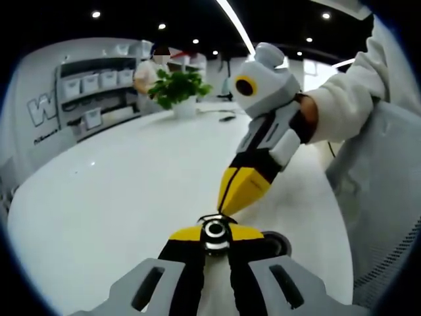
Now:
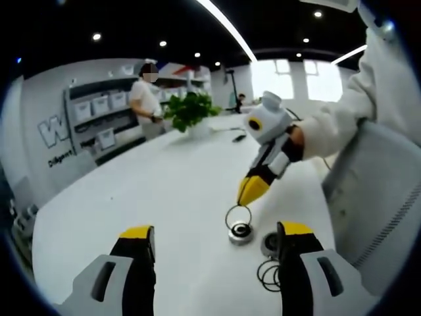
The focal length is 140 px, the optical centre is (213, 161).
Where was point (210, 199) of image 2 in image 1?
[179, 180]
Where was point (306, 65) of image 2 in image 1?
[305, 64]
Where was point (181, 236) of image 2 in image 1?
[131, 227]
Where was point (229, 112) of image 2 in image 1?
[221, 99]
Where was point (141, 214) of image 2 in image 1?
[96, 193]
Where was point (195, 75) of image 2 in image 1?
[191, 61]
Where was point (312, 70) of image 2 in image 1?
[311, 70]
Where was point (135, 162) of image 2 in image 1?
[111, 138]
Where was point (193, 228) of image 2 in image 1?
[149, 217]
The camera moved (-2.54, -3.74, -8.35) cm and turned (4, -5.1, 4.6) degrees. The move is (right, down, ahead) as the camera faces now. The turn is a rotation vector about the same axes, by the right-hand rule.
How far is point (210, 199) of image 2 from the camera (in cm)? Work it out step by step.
Same point in image 1: (179, 180)
Lens distortion: small
Corrected for the turn = (179, 180) rotated by (-4, 5.1, -4.6) degrees = (194, 192)
Disparity in x = 194 − 210 = -16 px
Pixels from centre = 194 − 213 = -19 px
Depth = (focal length × move right − pixels from centre × move ahead) ÷ disparity = (140 × (-2.54) − (-19) × (-8.35)) ÷ (-16) = (-355.6 − 158.65) ÷ (-16) = -514.25 ÷ (-16) = 32.1 cm
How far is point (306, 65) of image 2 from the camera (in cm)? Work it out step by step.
Same point in image 1: (305, 64)
Lens distortion: too large to triangulate
Depth by eye ≈ 318.5 cm
